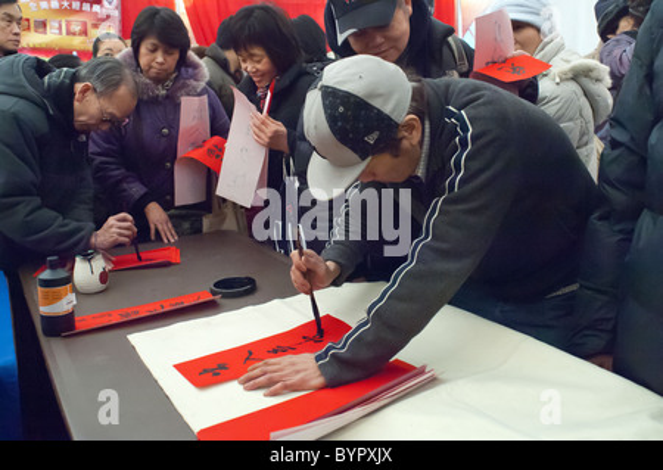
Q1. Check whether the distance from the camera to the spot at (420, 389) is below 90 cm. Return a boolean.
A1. false

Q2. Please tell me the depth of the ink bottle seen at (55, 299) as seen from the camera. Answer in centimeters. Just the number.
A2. 167.9

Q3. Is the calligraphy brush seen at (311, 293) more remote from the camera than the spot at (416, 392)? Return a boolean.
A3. true

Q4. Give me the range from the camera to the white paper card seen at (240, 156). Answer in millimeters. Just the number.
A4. 2302

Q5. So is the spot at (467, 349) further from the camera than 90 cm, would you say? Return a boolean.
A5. true

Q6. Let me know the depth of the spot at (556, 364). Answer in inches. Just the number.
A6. 58.9

